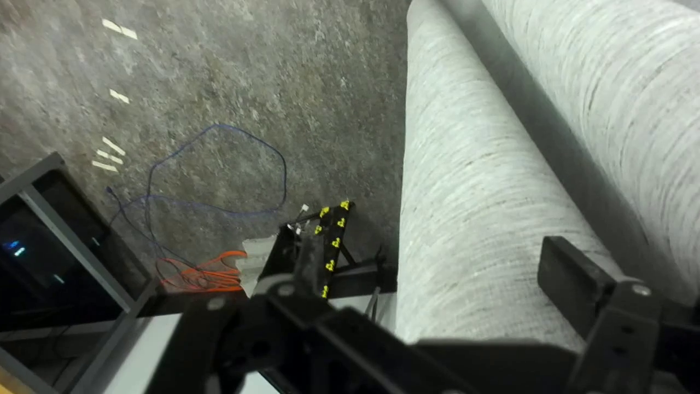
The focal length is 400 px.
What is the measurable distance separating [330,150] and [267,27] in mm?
483

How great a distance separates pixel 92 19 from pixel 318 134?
87.9 cm

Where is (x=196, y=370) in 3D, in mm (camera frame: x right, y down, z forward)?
(-33, 37, 86)

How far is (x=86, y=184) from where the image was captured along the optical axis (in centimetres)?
184.7

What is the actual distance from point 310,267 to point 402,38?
50.70 inches

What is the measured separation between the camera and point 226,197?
5.801 ft

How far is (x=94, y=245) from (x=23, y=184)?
0.425m

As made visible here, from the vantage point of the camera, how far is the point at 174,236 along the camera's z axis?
1955 mm

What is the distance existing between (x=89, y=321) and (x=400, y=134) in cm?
182.4

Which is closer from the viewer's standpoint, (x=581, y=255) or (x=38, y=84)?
(x=581, y=255)

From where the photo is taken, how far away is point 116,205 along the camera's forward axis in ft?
6.208

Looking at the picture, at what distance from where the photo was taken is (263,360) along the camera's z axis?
0.379 ft

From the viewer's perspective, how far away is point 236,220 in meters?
1.835

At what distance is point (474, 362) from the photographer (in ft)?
0.295

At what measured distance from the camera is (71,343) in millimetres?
1952

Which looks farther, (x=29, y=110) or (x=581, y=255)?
(x=29, y=110)

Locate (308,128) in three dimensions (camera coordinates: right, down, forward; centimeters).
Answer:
(-16.6, -26.2, 151.6)

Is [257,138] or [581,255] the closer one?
[581,255]

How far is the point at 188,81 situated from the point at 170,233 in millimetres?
817

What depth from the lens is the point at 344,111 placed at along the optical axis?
4.778 ft

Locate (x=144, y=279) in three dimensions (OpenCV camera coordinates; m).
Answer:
(-1.105, 0.431, 2.134)
